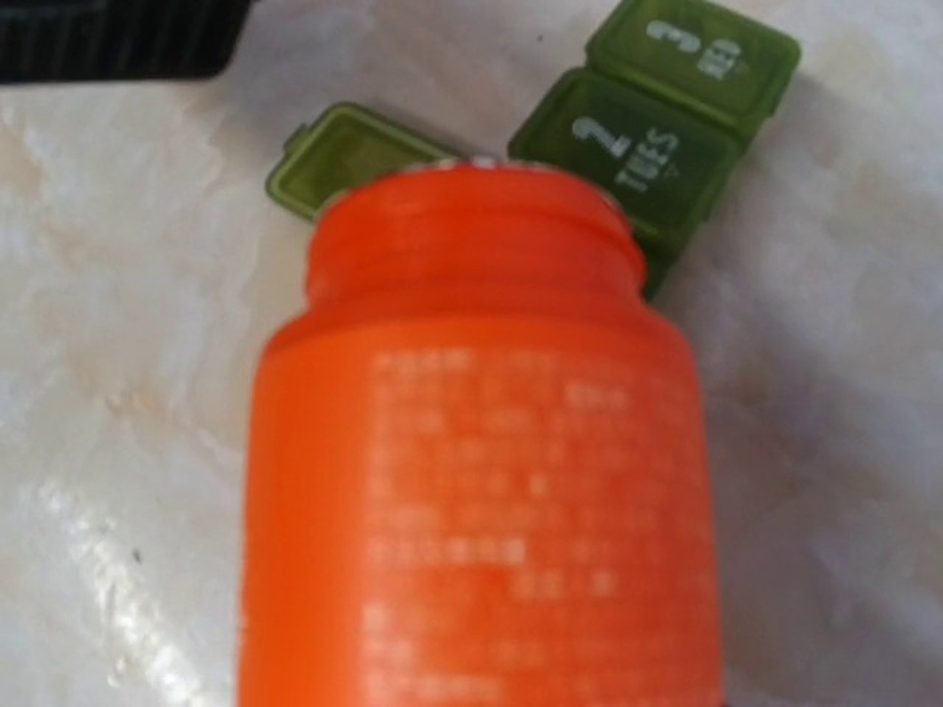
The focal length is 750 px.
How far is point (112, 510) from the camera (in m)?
0.155
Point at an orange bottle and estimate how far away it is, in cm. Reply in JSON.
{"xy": [479, 529], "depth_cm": 5.7}
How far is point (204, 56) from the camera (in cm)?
8.0
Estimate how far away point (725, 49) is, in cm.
14.4
